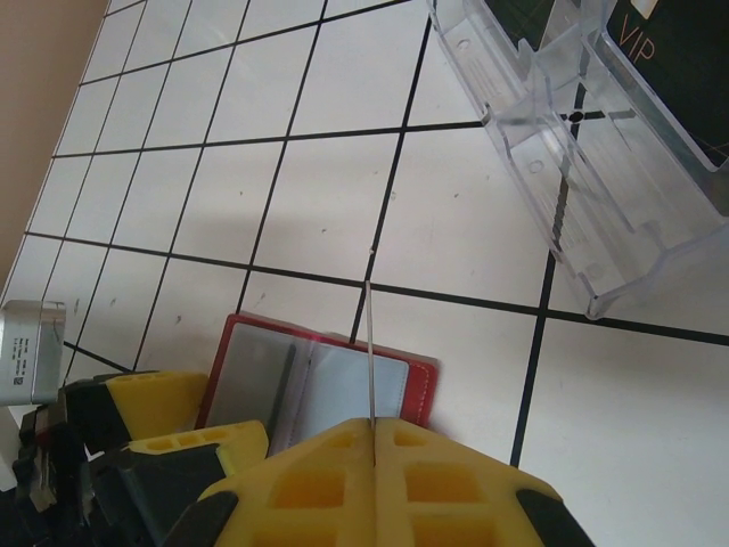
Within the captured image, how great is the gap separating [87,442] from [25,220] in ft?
1.47

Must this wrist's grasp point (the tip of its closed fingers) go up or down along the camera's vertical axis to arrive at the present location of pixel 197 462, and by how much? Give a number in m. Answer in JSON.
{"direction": "down", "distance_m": 0.042}

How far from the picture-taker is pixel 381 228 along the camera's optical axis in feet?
0.88

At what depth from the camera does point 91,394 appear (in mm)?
265

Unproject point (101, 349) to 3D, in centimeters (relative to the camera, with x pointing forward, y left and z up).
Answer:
(39.2, 23.0, -6.2)

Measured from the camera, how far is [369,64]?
30.8 cm

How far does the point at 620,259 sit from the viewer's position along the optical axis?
196 mm

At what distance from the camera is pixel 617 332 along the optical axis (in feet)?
0.62

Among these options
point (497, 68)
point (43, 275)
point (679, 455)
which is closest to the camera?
point (679, 455)

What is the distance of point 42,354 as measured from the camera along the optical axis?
19.5 cm

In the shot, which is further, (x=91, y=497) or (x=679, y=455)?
(x=91, y=497)

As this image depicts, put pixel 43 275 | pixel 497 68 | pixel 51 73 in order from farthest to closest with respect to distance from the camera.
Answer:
1. pixel 51 73
2. pixel 43 275
3. pixel 497 68

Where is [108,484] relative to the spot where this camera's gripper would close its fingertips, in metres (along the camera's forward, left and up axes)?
(0.077, 0.100, -0.045)

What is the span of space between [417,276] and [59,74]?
637 millimetres

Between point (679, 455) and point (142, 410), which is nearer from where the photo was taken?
point (679, 455)

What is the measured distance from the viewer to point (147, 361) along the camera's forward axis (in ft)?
1.16

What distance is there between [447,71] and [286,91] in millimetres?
136

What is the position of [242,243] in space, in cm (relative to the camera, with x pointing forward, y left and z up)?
(33.0, 8.9, 2.6)

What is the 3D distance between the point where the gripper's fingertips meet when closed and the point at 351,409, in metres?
0.15

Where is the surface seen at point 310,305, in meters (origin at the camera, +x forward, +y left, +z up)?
(0.282, 0.034, -0.017)

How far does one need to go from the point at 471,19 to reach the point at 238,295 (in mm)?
233

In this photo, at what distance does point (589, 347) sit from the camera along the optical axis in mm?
195

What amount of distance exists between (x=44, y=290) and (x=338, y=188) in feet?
1.25

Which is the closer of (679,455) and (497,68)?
(679,455)

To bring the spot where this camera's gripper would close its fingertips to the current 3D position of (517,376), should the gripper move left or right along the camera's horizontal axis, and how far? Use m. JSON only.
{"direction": "right", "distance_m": 0.069}

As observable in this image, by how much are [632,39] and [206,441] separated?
23.0 centimetres

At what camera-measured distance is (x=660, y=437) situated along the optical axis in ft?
0.57
